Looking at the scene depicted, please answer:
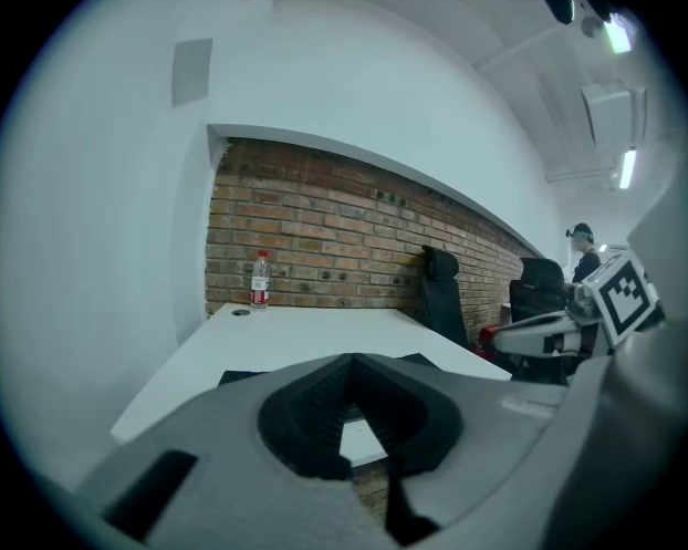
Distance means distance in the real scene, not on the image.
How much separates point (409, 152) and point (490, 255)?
43.72 inches

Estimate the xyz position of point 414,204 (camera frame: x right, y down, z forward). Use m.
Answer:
(0.371, -0.377, 0.811)

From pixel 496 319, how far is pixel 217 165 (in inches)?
91.42

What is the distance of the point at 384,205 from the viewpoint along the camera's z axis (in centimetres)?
76.0

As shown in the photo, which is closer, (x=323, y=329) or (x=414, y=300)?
(x=323, y=329)

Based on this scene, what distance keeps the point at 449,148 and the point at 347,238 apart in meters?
0.75

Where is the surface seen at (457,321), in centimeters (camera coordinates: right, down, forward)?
(61.8, 25.5, 79.4)

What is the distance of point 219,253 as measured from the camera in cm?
57.7

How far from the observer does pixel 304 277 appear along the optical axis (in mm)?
693

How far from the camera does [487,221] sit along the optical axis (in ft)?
3.44

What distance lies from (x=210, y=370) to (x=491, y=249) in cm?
175.0

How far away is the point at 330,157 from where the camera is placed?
0.65 meters

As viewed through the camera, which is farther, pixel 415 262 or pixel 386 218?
pixel 415 262

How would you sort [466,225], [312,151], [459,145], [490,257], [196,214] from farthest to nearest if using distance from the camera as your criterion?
1. [490,257]
2. [466,225]
3. [459,145]
4. [312,151]
5. [196,214]

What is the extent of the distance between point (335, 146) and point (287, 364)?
73.1cm

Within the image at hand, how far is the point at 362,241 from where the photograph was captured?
75.1 cm

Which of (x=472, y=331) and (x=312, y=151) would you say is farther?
(x=472, y=331)

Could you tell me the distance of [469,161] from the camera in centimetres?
73.5

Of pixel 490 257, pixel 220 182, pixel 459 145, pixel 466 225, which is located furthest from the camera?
pixel 490 257

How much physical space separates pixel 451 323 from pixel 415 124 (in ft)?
3.26

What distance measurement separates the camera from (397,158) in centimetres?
59.3

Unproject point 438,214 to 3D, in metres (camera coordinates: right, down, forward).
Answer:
(0.553, -0.358, 0.873)

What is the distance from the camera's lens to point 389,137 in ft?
1.86
